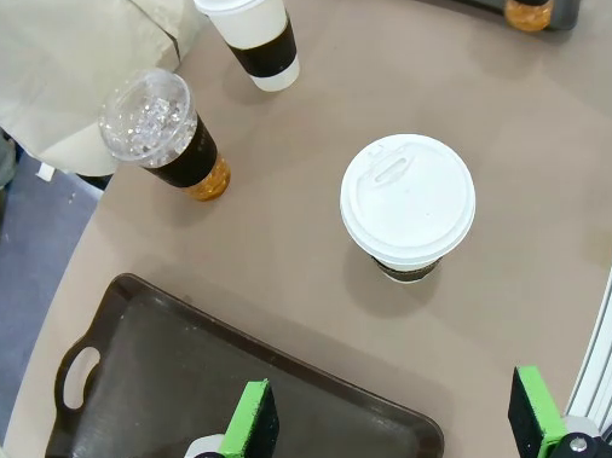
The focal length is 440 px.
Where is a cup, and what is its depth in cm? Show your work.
Position in the image: (406, 203)
Edge pixels: (359, 152), (454, 247)
Span in the image = sqrt((454 - 359)^2 + (247 - 152)^2) = 134 px
Physical span ≈ 8.9 cm
Distance from the camera = focal length * physical span / span in the image = 440 * 8.9 / 134 = 29.2 cm
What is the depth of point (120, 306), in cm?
46.3
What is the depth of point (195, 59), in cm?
55.3
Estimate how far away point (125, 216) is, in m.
0.504
